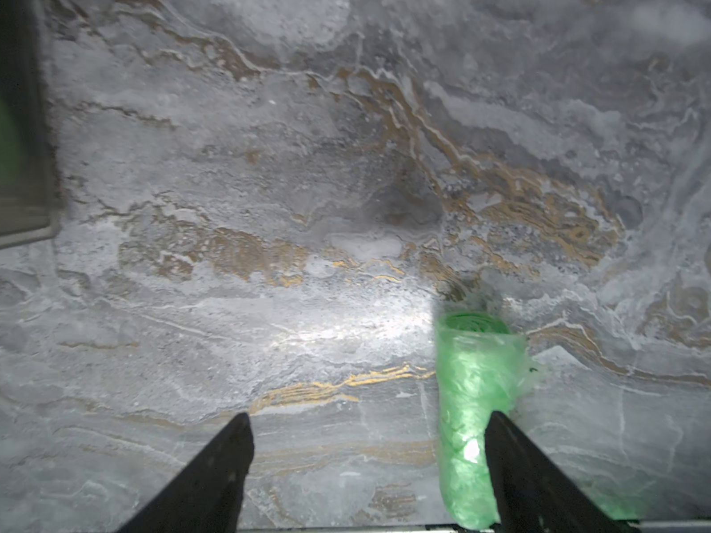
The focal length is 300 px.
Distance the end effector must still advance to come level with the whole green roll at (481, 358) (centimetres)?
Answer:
3.4 centimetres from the fingertips.
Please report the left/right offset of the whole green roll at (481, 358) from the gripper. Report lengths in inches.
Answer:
Approximately 1.8 inches to the right.
